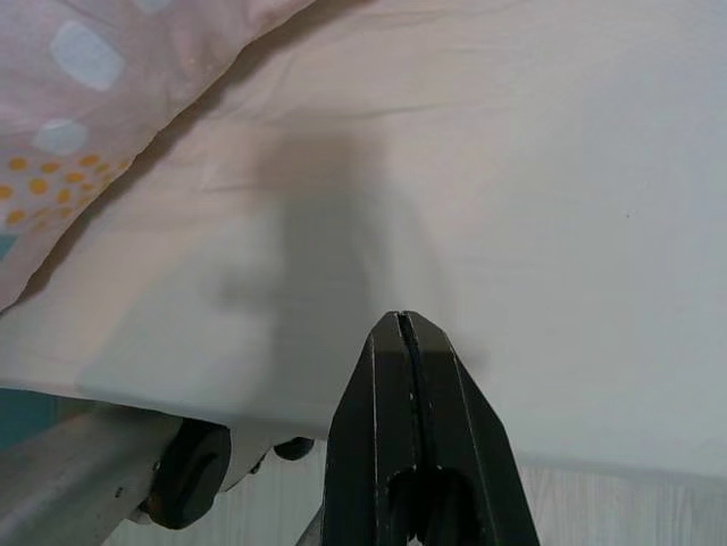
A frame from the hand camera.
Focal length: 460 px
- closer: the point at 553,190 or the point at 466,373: The point at 466,373
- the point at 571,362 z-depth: 18.8 cm
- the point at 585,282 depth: 18.7 cm
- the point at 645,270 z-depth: 18.3 cm
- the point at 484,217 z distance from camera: 19.7 cm
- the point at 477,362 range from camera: 19.7 cm
